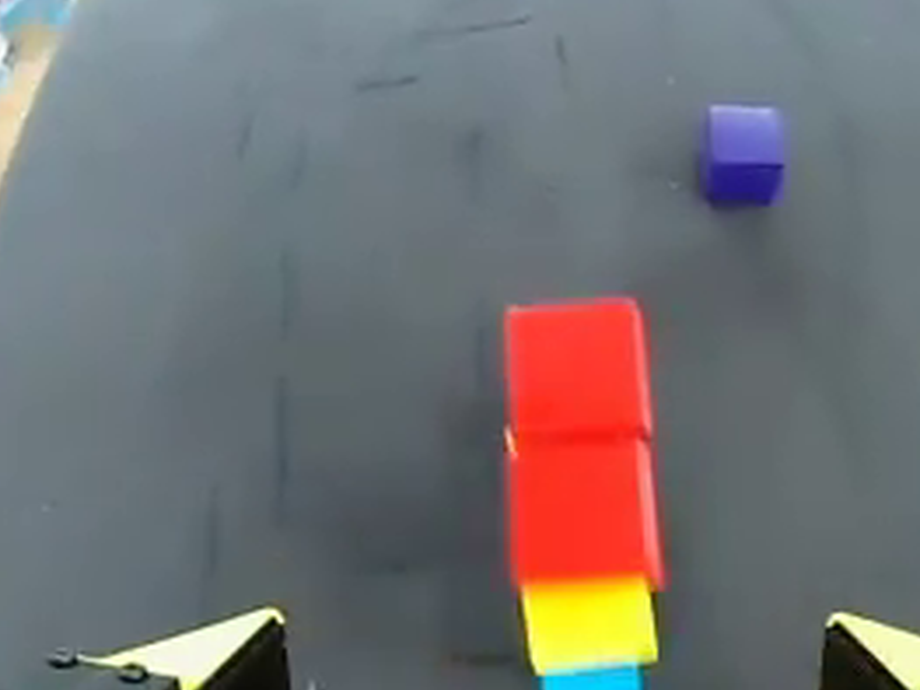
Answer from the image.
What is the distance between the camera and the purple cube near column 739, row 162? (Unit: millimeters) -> about 286 millimeters
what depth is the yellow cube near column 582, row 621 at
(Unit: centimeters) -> about 17 centimeters
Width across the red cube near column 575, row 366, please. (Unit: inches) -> about 1 inch
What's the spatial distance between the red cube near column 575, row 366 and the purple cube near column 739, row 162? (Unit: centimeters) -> about 17 centimeters
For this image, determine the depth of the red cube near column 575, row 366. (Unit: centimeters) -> about 16 centimeters
